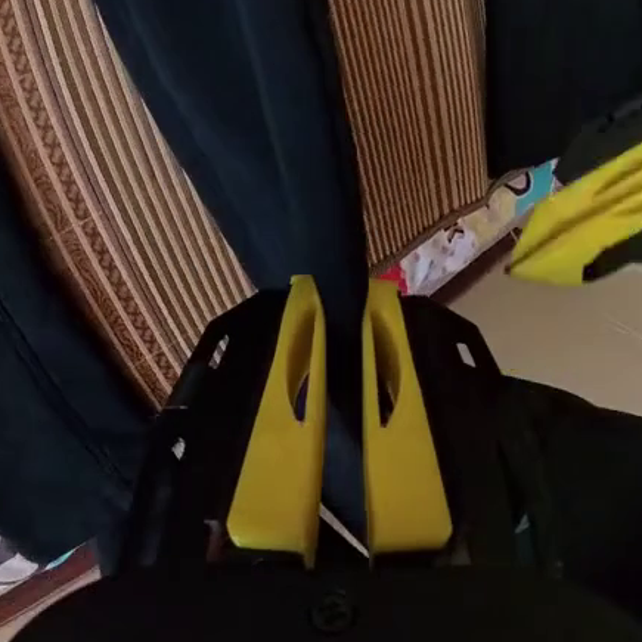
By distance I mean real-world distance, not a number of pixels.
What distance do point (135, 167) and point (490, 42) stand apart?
13.55 inches

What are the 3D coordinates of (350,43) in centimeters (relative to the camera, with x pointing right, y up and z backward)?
(1.8, 19.6, -25.4)

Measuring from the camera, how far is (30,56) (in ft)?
0.513

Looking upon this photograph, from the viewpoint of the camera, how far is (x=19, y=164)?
17.7 centimetres

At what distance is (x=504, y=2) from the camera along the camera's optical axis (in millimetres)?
298

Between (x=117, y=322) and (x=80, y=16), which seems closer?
(x=80, y=16)

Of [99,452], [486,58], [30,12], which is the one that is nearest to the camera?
[30,12]

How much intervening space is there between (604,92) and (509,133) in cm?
16.5

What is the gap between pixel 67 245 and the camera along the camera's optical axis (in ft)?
0.680

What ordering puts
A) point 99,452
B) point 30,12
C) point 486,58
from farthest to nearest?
point 486,58
point 99,452
point 30,12

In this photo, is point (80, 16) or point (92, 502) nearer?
point (80, 16)

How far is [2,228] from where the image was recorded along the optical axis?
0.175 meters

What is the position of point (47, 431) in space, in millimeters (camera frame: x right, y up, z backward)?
(-165, -68, -218)

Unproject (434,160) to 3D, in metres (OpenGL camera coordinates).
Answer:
(0.102, 0.145, -0.348)

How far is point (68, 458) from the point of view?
8.92 inches

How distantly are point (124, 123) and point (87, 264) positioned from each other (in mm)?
82

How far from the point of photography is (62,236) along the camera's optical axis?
20.4 cm

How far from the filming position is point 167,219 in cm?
23.4

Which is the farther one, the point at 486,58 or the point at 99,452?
the point at 486,58

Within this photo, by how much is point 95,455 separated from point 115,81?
21.9cm

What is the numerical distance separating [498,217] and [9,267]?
1.470 ft

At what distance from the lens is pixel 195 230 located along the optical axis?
0.809ft

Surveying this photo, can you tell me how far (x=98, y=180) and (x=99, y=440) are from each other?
0.155m
